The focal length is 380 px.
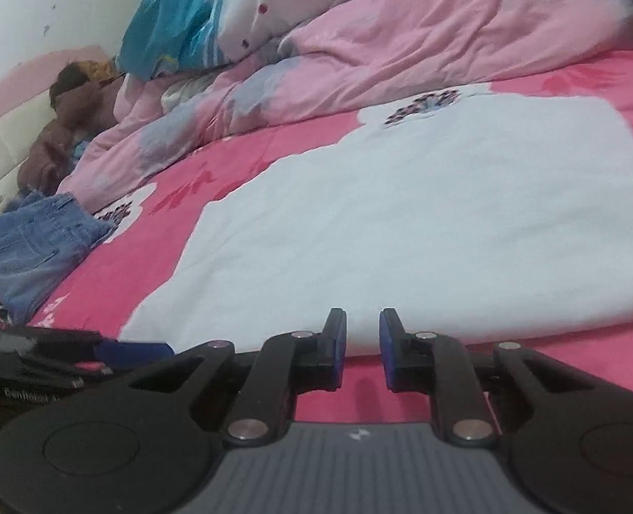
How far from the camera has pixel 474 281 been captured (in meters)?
0.190

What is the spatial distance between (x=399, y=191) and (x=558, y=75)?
340 mm

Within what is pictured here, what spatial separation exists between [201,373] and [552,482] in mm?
71

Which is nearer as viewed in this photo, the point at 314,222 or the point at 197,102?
the point at 314,222

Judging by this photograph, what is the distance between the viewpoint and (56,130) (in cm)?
98.4

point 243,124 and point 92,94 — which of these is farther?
point 92,94

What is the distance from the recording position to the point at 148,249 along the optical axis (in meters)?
0.470

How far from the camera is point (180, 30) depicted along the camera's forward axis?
2.371 feet

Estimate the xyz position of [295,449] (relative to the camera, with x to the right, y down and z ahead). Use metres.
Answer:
(-0.004, 0.030, 0.054)

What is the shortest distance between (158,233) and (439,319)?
428mm

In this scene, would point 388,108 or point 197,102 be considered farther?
point 197,102

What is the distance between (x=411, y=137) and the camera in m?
0.342

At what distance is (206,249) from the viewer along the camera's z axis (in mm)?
366

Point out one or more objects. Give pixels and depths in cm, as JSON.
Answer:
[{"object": "teal pillow", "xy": [169, 26], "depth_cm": 71.6}]

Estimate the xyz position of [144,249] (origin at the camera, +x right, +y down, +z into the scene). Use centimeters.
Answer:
(-22.9, -0.6, 47.2)

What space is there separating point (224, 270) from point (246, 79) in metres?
0.554

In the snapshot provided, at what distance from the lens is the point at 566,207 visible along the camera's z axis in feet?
0.613

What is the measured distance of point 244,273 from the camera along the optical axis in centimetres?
29.5
